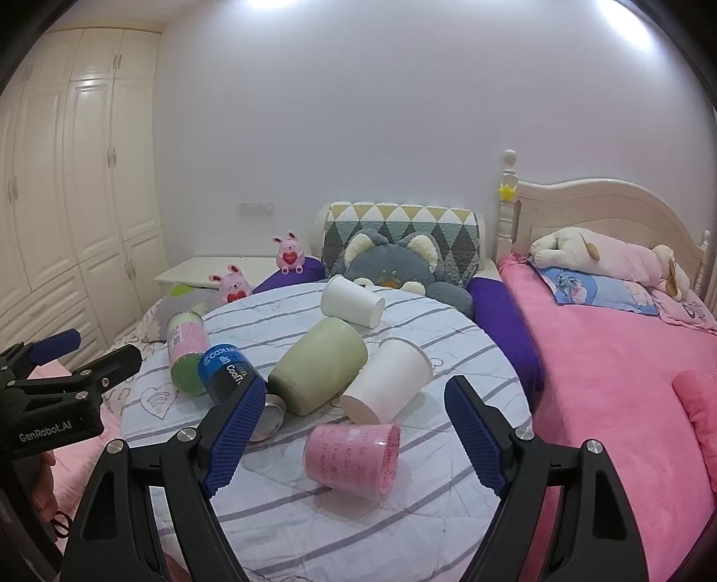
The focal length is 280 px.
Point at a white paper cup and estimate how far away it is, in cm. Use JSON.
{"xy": [394, 374], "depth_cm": 26.5}
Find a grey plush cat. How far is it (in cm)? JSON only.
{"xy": [412, 263], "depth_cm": 98.3}
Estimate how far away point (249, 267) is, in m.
1.446
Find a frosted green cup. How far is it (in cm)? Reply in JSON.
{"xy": [330, 356], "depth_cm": 29.0}
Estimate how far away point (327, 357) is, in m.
0.289
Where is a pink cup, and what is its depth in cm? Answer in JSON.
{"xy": [354, 459], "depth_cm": 18.2}
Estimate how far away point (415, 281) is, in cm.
97.0
